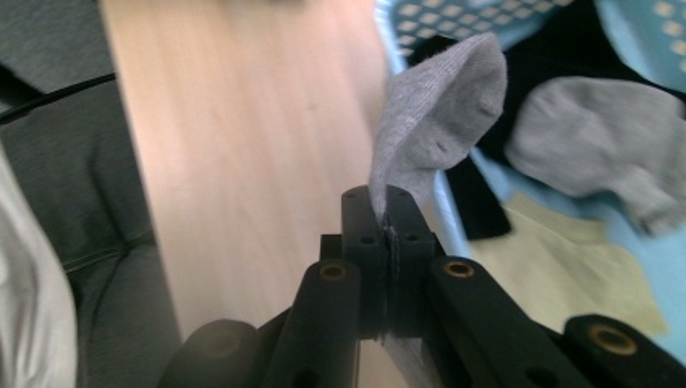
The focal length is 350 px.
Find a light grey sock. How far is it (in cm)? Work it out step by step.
Location: (599, 139)
Edges: (588, 195), (641, 84)
Span in pixels = √((641 − 588)² + (195 − 84)²) = 123 px
Physical span ≈ 7.4 cm
Distance = focal length × physical span / span in pixels = 350 × 7.4 / 123 = 21.1 cm
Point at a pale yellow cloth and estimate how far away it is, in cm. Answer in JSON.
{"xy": [568, 275], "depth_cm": 24.1}
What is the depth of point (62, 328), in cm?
34.5
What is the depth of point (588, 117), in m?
0.225
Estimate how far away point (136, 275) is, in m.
0.385
